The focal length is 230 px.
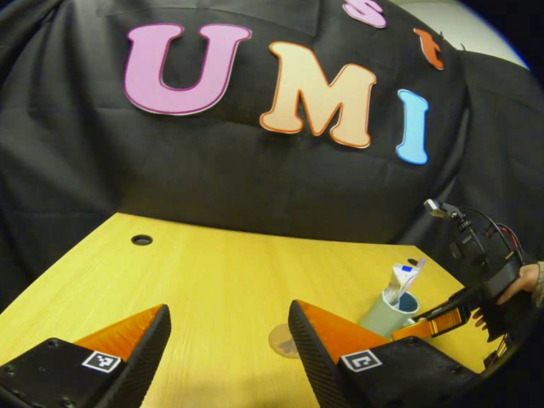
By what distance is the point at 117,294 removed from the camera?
0.921 ft

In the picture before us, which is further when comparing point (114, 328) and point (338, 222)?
point (338, 222)

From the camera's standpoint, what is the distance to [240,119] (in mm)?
511

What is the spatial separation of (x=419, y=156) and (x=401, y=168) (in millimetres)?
105

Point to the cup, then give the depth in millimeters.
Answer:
[379, 318], 310 millimeters

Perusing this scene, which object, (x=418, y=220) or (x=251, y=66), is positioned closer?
(x=251, y=66)

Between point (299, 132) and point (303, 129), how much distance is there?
14 millimetres

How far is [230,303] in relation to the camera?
349mm

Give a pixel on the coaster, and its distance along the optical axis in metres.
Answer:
(280, 341), 0.287 metres

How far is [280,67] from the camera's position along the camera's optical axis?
48.1 cm

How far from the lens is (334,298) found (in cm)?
42.5

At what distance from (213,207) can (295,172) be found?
0.238 m

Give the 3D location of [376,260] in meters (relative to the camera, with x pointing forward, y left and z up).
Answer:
(0.630, -0.323, -0.188)

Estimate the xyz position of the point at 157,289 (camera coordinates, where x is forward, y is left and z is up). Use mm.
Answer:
(330, 189, -167)

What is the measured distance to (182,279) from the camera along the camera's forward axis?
1.235 feet

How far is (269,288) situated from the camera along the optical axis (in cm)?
41.6

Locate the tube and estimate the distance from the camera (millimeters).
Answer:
(405, 278), 308 millimeters

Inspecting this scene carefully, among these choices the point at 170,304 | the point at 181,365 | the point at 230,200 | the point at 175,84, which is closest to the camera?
the point at 181,365

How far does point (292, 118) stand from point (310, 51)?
0.232 m

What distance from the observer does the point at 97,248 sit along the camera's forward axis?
373 millimetres
